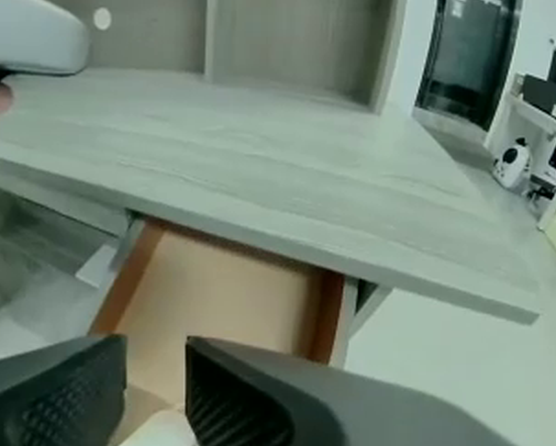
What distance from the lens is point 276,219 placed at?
0.155m

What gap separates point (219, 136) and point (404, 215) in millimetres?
155

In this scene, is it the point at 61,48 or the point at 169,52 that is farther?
the point at 169,52

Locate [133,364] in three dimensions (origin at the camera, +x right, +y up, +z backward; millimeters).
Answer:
(-122, -135, -215)

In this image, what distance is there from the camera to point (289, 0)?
0.421m

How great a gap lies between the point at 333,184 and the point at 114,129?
0.628 feet

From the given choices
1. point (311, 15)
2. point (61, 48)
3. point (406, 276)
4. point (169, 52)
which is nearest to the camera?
point (61, 48)

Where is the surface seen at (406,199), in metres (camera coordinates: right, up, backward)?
(0.093, 0.016, -0.211)

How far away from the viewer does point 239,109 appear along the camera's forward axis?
0.310m

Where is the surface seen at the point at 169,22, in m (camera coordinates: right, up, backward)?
(-0.181, 0.403, -0.445)

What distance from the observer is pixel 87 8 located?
412 millimetres

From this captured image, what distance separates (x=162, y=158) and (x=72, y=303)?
86.7 centimetres

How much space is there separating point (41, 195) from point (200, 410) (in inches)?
10.55

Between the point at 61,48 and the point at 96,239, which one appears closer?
the point at 61,48

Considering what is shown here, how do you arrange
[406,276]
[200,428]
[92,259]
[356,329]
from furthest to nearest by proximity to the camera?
[92,259] > [356,329] > [406,276] > [200,428]

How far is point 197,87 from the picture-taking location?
0.381 meters

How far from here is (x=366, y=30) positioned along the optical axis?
1.438 ft

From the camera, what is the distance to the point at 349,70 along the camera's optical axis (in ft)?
1.578

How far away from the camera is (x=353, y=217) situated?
0.572ft

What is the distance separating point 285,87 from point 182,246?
32.7 cm

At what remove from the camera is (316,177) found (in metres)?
0.206

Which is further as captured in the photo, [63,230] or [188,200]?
[63,230]

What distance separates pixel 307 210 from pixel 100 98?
0.312 meters
